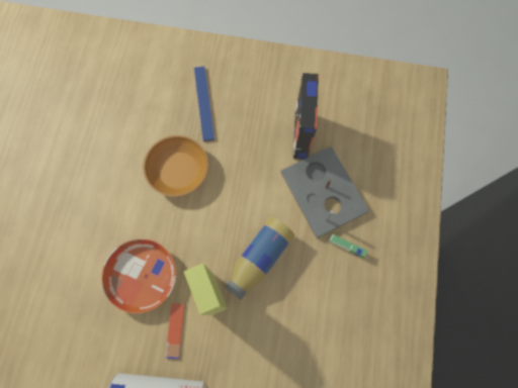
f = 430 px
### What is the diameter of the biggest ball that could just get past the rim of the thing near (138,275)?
102 mm

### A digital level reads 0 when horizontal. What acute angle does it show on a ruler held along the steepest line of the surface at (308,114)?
0 deg

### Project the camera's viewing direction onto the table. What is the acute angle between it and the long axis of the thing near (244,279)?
35 deg

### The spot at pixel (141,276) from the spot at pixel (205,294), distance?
171 mm

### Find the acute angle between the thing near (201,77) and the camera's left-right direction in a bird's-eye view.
81 deg

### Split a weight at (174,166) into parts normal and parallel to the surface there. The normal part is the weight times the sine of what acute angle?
90 deg

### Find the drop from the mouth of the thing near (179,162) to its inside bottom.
22 mm

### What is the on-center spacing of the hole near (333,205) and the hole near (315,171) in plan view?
59 mm

